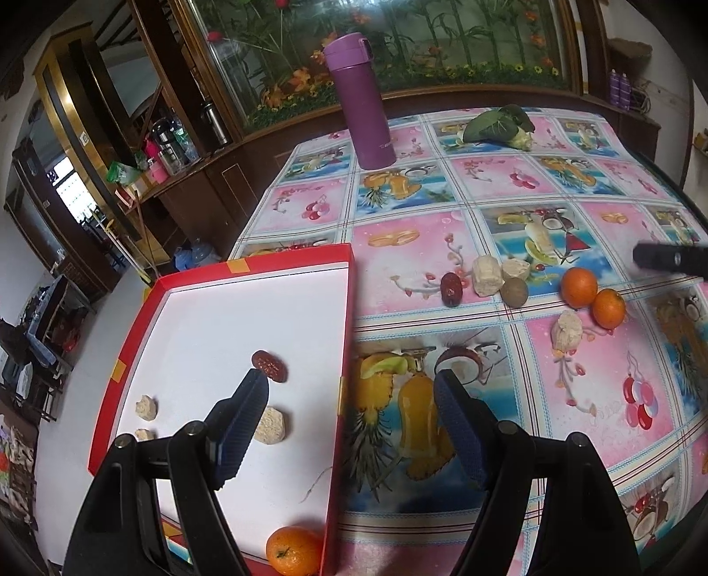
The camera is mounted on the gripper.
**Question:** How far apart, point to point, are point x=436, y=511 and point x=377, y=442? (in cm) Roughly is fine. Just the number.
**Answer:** 6

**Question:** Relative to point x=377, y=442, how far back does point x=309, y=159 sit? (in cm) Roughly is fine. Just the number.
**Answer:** 34

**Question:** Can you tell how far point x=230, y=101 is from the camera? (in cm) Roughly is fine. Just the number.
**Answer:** 103

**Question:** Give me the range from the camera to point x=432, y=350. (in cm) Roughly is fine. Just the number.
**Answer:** 19

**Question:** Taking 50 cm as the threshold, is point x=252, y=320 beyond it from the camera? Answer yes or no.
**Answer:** no

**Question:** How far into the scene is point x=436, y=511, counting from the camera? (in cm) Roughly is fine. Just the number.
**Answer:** 12

